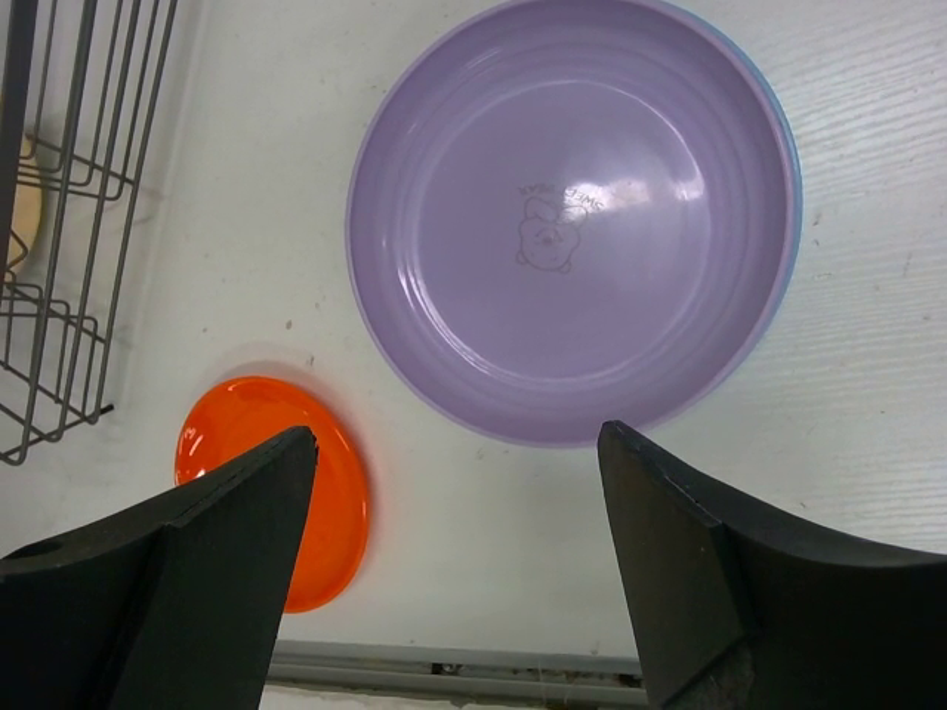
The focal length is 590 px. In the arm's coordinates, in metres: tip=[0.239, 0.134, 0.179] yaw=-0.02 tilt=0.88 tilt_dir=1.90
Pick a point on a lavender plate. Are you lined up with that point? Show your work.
Lavender plate: pixel (577, 193)
Going straight down, the gripper lands at: (580, 381)
Error right in the picture ≈ 0.000 m
Error up in the picture ≈ 0.087 m
Picture right, in the arm's axes = (cos(yaw), sin(yaw)) = (cos(-0.02), sin(-0.02)) = (1.000, -0.020)
Picture up, in the arm's axes = (-sin(yaw), cos(yaw)) = (0.020, 1.000)
Move = error right * picture right + error up * picture up = 0.000 * (1.000, -0.020) + 0.087 * (0.020, 1.000) = (0.002, 0.087) m
New position = tip + move = (0.239, 0.134) + (0.002, 0.087) = (0.241, 0.221) m
Length of the move = sqrt(0.002^2 + 0.087^2) = 0.087 m
Lined up (within 0.02 m)? 0.087 >= 0.02, so no
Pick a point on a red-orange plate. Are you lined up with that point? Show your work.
Red-orange plate: pixel (244, 410)
Going straight down, the gripper lands at: (580, 381)
Error right in the picture ≈ -0.215 m
Error up in the picture ≈ -0.024 m
Picture right, in the arm's axes = (cos(yaw), sin(yaw)) = (cos(-0.02), sin(-0.02)) = (1.000, -0.020)
Picture up, in the arm's axes = (-sin(yaw), cos(yaw)) = (0.020, 1.000)
Move = error right * picture right + error up * picture up = -0.215 * (1.000, -0.020) + (-0.024) * (0.020, 1.000) = (-0.215, -0.020) m
New position = tip + move = (0.239, 0.134) + (-0.215, -0.020) = (0.024, 0.114) m
Length of the move = sqrt((-0.215)^2 + (-0.020)^2) = 0.216 m
Lined up (within 0.02 m)? 0.216 >= 0.02, so no
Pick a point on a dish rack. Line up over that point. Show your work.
Dish rack: pixel (83, 65)
Going straight down, the gripper lands at: (580, 381)
Error right in the picture ≈ -0.315 m
Error up in the picture ≈ 0.196 m
Picture right, in the arm's axes = (cos(yaw), sin(yaw)) = (cos(-0.02), sin(-0.02)) = (1.000, -0.020)
Picture up, in the arm's axes = (-sin(yaw), cos(yaw)) = (0.020, 1.000)
Move = error right * picture right + error up * picture up = -0.315 * (1.000, -0.020) + 0.196 * (0.020, 1.000) = (-0.311, 0.202) m
New position = tip + move = (0.239, 0.134) + (-0.311, 0.202) = (-0.072, 0.336) m
Length of the move = sqrt((-0.311)^2 + 0.202^2) = 0.371 m
Lined up to begin with (within 0.02 m)? 0.371 >= 0.02, so no
